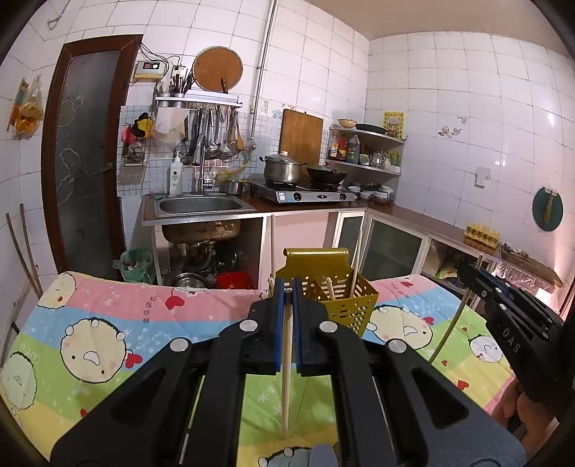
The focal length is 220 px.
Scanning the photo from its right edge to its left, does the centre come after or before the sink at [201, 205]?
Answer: before
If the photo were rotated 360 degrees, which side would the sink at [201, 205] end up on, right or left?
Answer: left
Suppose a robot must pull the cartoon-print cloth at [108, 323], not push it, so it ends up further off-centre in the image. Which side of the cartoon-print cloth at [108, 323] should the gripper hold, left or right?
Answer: left
